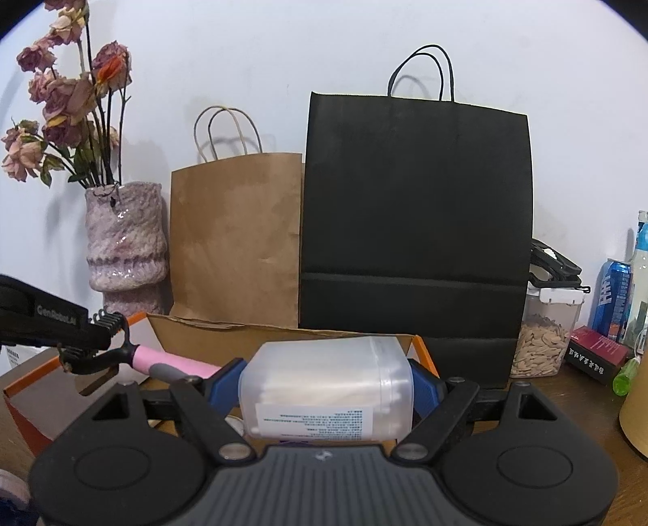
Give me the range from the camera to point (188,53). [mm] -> It's 361 mm away.
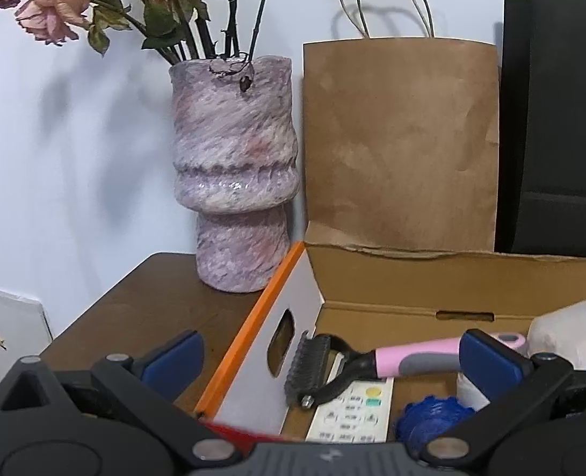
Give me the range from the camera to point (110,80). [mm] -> It's 502 mm away.
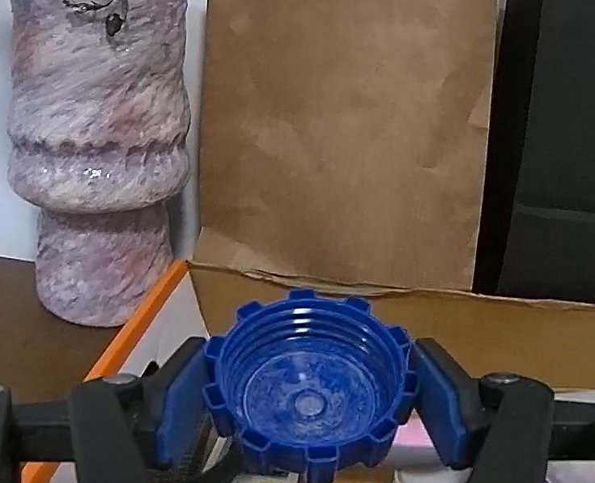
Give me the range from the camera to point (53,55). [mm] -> It's 343 mm away.
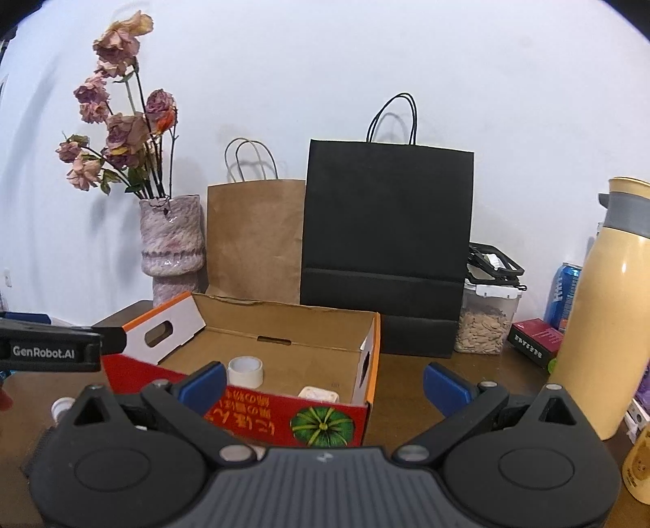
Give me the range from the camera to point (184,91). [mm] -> It's 519 mm away.
